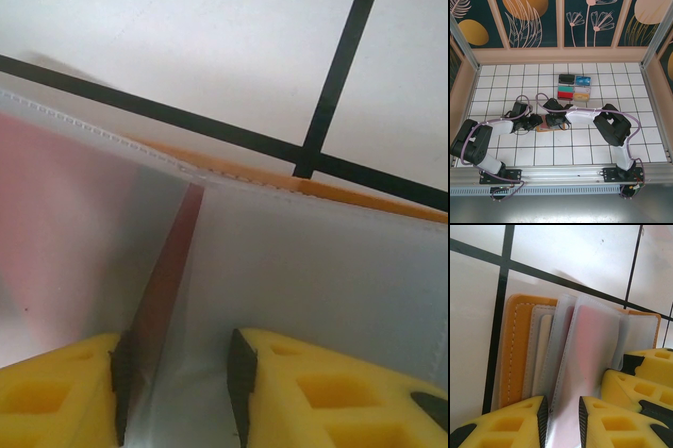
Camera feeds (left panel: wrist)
how far left-right is the red credit card at (169, 268) relative to the hand
Report lengths in millimetres.
Answer: Left by 3 millimetres
How far left or right of the fingertips is the pink card at (36, 214)?
[a] right by 32 millimetres [b] left by 32 millimetres
Answer: b
For alignment with the red credit card at (169, 268), how much vertical motion in the tool frame does the gripper need? Report lengths in millimetres.
Answer: Up by 20 millimetres
